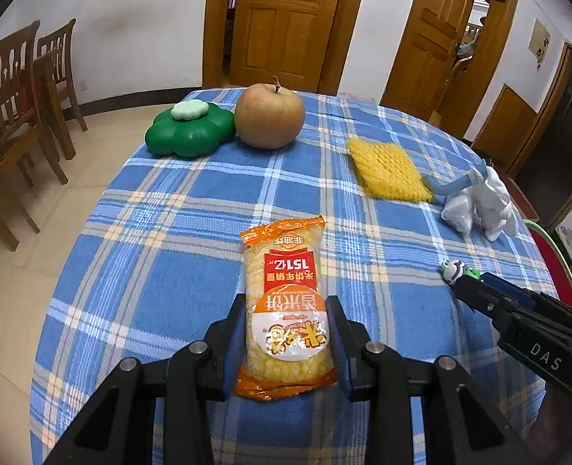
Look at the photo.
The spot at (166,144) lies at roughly 195 mm from the camera.
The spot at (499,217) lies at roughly 171 mm from the camera.
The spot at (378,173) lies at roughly 204 mm from the camera.
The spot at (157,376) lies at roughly 63 mm from the camera.
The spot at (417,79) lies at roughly 1662 mm from the camera.
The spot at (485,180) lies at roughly 165 mm from the camera.
